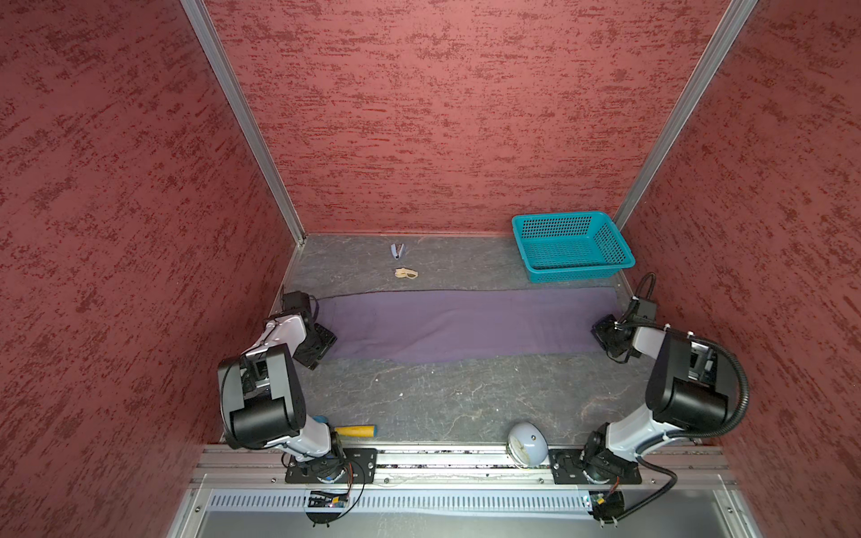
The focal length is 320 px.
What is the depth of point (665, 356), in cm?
50.9
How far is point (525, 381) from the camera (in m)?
0.893
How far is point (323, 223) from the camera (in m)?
1.236
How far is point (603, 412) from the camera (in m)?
0.844
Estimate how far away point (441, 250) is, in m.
1.202
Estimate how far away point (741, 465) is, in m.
0.729
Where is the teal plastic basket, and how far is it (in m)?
(571, 245), 1.214 m
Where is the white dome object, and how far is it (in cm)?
(526, 441), 71.6 cm
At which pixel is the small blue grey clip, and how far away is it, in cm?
(396, 249), 117.1 cm
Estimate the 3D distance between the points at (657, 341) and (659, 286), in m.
0.497
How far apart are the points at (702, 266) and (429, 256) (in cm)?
79.4
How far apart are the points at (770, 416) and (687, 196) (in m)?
0.550
